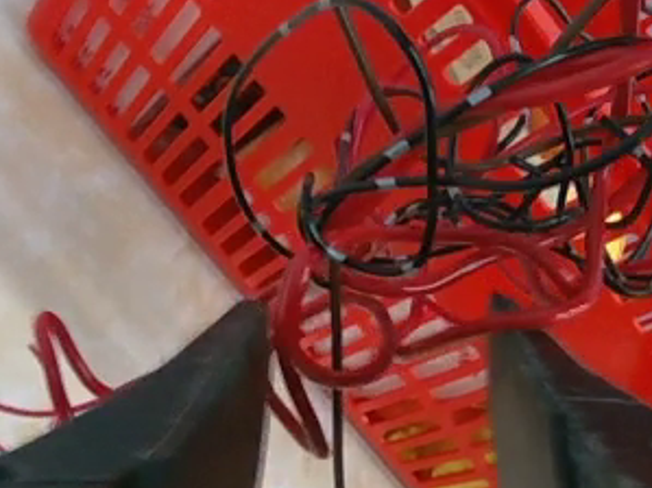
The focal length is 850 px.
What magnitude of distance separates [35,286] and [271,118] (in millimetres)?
129

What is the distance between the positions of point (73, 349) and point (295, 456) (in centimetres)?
31.9

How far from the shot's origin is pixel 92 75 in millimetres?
426

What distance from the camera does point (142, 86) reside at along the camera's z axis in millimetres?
427

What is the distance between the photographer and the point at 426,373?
0.106 meters

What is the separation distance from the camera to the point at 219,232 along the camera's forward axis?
440 mm

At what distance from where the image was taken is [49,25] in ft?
1.388

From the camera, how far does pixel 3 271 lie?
37.9cm

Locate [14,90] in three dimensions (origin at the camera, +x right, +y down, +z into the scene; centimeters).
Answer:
(-15.4, -7.6, 42.5)

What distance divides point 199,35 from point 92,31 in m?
0.068

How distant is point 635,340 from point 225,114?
20.1cm

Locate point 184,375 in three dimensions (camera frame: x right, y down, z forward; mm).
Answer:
(-17, 16, 106)

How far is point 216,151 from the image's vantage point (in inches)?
16.11

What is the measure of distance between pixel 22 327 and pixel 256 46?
157mm

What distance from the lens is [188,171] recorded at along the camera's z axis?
42.7 cm

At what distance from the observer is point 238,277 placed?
17.83 inches

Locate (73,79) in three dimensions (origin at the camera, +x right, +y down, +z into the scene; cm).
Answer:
(-12.8, -8.4, 43.5)
